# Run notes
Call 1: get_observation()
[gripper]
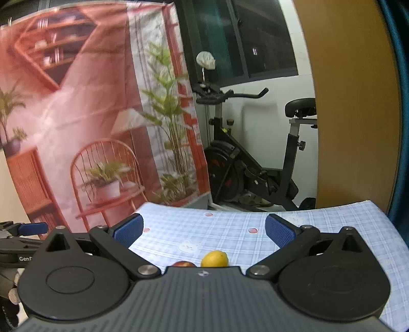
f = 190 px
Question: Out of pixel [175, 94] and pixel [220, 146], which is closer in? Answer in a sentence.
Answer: Of the two, pixel [175, 94] and pixel [220, 146], the one nearest the camera is pixel [175, 94].

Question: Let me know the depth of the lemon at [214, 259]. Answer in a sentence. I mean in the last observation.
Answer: The distance from the camera to the lemon at [214, 259] is 37.5 centimeters.

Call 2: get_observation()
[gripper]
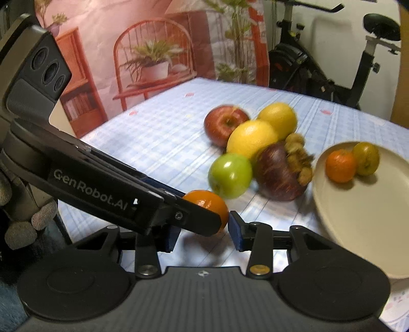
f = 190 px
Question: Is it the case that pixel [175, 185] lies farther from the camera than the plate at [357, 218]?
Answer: Yes.

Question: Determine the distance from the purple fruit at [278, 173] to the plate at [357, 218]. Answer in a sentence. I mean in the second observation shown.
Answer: Measured in 3D, the distance from the purple fruit at [278, 173] to the plate at [357, 218] is 10.4 centimeters.

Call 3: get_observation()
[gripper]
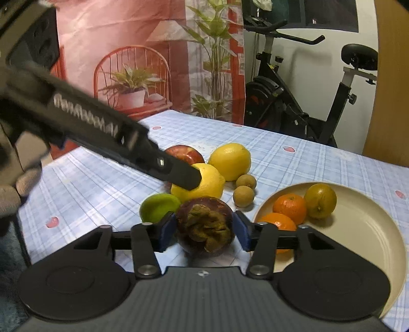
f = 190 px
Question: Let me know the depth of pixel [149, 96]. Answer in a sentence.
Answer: Pixel [149, 96] appears at a camera distance of 92.1 centimeters.

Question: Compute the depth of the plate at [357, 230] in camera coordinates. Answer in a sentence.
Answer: The estimated depth of the plate at [357, 230] from the camera is 16.7 centimeters.

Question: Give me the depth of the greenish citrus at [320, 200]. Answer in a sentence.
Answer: The distance from the camera to the greenish citrus at [320, 200] is 18.0 centimeters.

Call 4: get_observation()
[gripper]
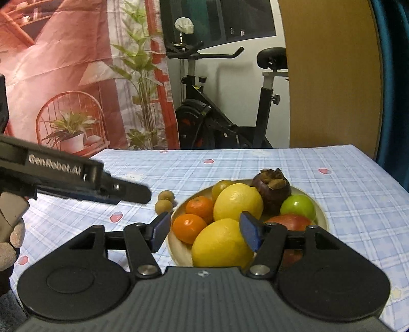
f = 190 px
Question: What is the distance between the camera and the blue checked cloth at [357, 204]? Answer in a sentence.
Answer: The blue checked cloth at [357, 204] sits 22.4 centimeters from the camera.

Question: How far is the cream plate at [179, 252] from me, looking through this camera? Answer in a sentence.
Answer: The range from the camera to the cream plate at [179, 252] is 19.9 centimeters.

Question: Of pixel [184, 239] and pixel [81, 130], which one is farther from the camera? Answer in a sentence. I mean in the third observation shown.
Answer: Between pixel [81, 130] and pixel [184, 239], the one lying at greater depth is pixel [184, 239].

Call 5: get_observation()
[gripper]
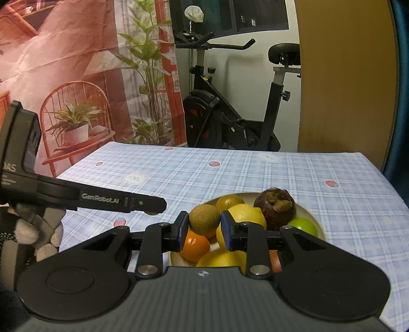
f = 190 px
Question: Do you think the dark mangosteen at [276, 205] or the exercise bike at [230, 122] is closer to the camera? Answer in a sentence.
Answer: Comparing how far the dark mangosteen at [276, 205] and the exercise bike at [230, 122] are from the camera, the nearer is the dark mangosteen.

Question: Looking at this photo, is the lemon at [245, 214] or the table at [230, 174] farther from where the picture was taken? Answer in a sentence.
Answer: Comparing the lemon at [245, 214] with the table at [230, 174], the object at greater depth is the table.

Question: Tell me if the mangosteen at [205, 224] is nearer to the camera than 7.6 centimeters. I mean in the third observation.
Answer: No.

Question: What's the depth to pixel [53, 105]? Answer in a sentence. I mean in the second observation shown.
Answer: The depth of pixel [53, 105] is 13.0 centimeters.

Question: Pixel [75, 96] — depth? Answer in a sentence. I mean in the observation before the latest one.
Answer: The camera sees pixel [75, 96] at a depth of 78.3 centimeters.

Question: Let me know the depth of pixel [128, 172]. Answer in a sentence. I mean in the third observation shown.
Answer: The depth of pixel [128, 172] is 32.2 centimeters.

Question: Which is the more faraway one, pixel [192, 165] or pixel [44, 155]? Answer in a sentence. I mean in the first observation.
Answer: Of pixel [192, 165] and pixel [44, 155], the one farther from the camera is pixel [192, 165].

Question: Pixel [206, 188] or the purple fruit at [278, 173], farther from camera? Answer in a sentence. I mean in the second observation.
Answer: For pixel [206, 188] versus the purple fruit at [278, 173], the deeper object is pixel [206, 188].

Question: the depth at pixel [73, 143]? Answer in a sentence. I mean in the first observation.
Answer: The estimated depth of pixel [73, 143] from the camera is 80.8 centimeters.

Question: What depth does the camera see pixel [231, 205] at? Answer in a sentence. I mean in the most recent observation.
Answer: The range from the camera to pixel [231, 205] is 24.7 centimeters.

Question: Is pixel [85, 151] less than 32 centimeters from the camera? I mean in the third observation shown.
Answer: No.

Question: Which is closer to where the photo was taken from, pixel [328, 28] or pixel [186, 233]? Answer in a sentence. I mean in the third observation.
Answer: Of pixel [186, 233] and pixel [328, 28], the one nearer the lens is pixel [186, 233].

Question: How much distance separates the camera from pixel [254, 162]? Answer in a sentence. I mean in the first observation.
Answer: From where the picture was taken, pixel [254, 162] is about 119.2 centimeters away.

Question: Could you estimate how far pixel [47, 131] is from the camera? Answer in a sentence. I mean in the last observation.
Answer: Seen from the camera, pixel [47, 131] lies at a depth of 71.4 centimeters.

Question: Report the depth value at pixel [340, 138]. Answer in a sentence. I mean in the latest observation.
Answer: Pixel [340, 138] lies at roughly 46.2 centimeters from the camera.

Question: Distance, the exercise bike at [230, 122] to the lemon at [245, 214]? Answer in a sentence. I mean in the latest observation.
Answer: Going straight from the exercise bike at [230, 122] to the lemon at [245, 214] covers 77.3 centimeters.

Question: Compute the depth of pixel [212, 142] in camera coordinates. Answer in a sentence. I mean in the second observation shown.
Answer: The distance between the lens and pixel [212, 142] is 29.1 centimeters.

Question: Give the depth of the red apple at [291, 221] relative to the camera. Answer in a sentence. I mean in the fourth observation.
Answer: The z-distance from the camera to the red apple at [291, 221] is 15.3 centimeters.

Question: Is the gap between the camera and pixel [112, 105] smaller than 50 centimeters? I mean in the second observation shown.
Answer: No.

